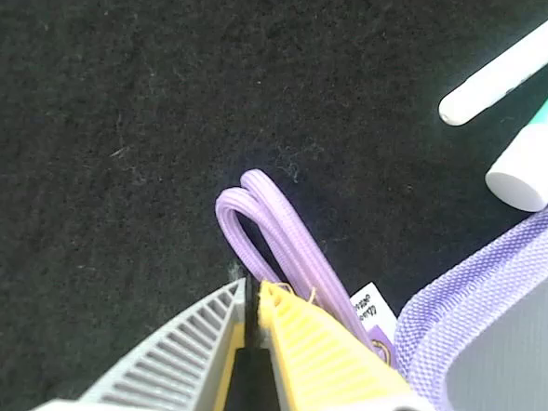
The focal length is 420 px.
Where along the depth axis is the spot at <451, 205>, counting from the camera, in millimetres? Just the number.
148
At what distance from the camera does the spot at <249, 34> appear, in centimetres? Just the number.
14.5
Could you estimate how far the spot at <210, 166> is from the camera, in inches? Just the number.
5.6
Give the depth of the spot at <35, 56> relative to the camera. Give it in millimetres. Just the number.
141
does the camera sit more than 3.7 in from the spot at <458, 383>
Yes
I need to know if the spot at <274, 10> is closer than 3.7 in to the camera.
No
